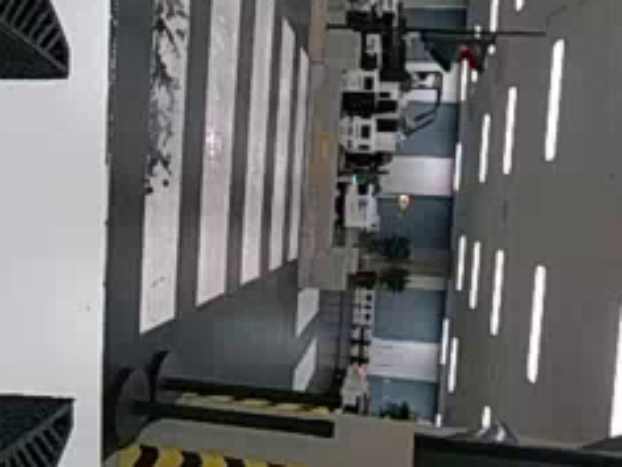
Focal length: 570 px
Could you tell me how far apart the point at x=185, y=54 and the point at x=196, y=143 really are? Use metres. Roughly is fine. 0.5
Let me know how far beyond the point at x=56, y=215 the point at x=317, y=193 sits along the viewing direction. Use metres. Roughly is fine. 6.6
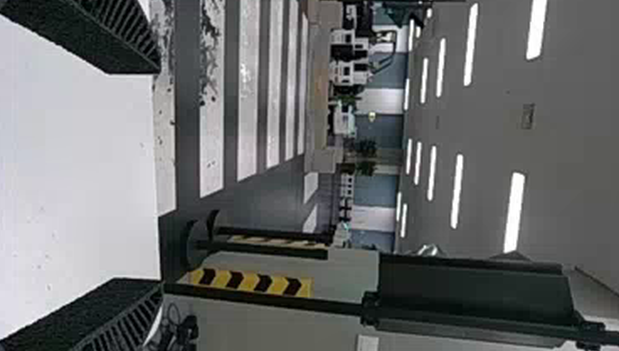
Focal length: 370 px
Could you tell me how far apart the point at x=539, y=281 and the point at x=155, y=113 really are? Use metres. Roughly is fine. 1.9
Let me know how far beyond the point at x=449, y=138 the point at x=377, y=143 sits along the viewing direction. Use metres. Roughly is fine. 5.2
